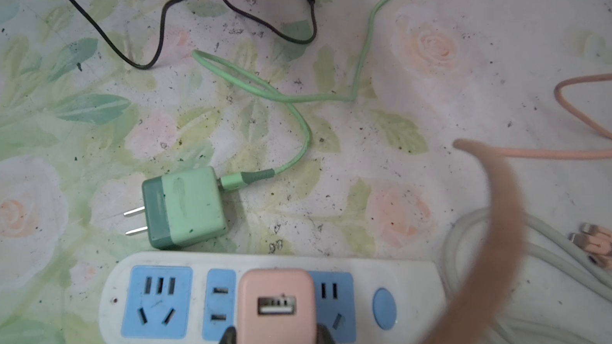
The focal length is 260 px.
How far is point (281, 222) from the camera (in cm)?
18.4
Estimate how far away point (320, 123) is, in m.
0.208
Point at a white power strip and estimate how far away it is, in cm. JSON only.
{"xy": [415, 300], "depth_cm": 14.7}
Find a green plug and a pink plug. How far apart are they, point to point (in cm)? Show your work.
Green plug: pixel (186, 208), depth: about 15.8 cm
Pink plug: pixel (277, 309), depth: about 8.6 cm
Gap in the image plane: about 6.1 cm
Depth gap = 15.8 - 8.6 = 7.2 cm
Distance = sqrt(gap in the image plane^2 + depth gap^2) = sqrt(6.1^2 + 7.2^2) = 9.4 cm
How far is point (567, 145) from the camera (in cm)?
21.3
